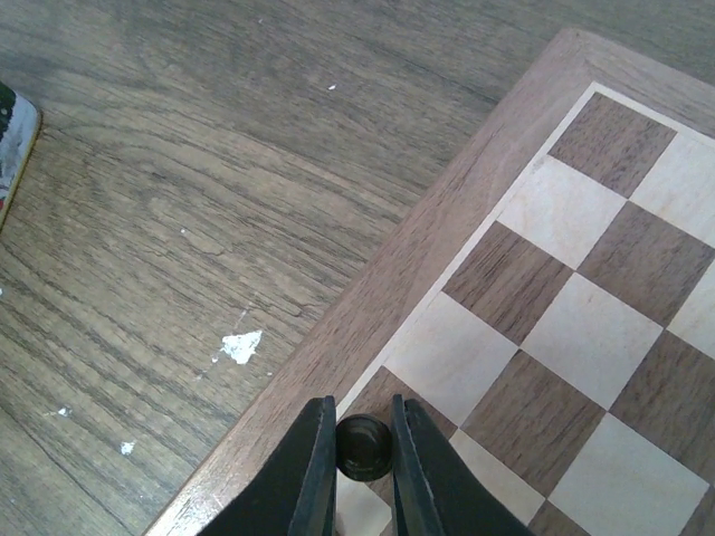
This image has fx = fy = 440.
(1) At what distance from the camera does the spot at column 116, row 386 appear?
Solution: 7 in
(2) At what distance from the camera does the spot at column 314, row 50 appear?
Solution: 8 in
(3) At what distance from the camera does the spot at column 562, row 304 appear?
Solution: 5 in
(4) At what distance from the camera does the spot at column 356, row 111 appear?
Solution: 8 in
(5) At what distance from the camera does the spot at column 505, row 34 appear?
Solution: 8 in
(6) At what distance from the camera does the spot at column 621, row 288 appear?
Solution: 5 in
